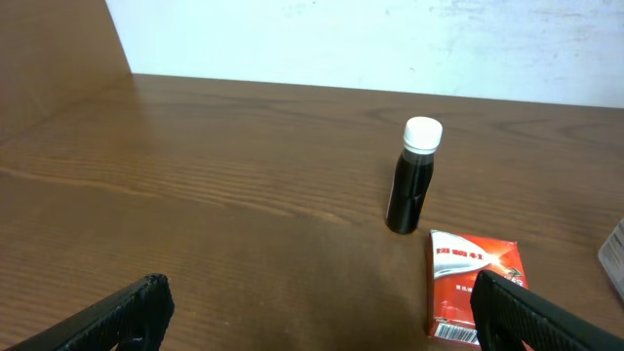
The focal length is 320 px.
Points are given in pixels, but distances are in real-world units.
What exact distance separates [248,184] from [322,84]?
0.304m

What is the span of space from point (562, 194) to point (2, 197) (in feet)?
2.125

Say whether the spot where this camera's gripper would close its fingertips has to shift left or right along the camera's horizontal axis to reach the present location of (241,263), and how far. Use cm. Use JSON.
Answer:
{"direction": "left", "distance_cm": 6.6}

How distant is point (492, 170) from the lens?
1.298 ft

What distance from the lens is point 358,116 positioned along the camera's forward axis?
0.509m

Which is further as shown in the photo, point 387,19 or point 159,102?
point 159,102

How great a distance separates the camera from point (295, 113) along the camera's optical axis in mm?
521

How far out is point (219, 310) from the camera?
0.255 metres

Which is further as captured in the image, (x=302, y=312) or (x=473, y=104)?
(x=473, y=104)

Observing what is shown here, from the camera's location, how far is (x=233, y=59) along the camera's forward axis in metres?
0.612

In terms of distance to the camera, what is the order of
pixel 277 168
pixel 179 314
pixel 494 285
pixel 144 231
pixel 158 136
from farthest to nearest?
pixel 158 136 → pixel 277 168 → pixel 144 231 → pixel 179 314 → pixel 494 285

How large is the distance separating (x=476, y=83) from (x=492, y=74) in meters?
0.028

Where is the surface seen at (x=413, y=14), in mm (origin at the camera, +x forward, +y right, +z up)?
(499, 157, 257)

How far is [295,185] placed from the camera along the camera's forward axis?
377 mm

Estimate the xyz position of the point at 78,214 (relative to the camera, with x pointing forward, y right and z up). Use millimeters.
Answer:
(343, -258, -41)

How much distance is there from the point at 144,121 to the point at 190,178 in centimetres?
19.2

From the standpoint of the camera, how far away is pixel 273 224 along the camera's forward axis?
32.9cm

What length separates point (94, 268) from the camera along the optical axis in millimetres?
287

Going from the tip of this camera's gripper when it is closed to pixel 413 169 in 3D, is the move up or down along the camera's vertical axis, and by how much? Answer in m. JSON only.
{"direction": "up", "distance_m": 0.040}

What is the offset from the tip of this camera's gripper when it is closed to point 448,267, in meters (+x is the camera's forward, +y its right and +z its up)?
(0.152, 0.106, -0.038)

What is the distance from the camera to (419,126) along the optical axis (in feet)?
0.837

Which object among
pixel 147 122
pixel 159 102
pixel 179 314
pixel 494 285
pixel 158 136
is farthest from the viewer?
pixel 159 102

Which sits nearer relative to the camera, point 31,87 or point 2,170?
point 2,170

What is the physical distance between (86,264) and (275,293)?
181 millimetres

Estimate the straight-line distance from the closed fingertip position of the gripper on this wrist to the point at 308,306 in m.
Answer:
0.177

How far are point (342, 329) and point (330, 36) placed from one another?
0.470 m

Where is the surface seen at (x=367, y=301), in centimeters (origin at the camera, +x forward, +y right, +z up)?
(26.0, 4.3, -10.3)
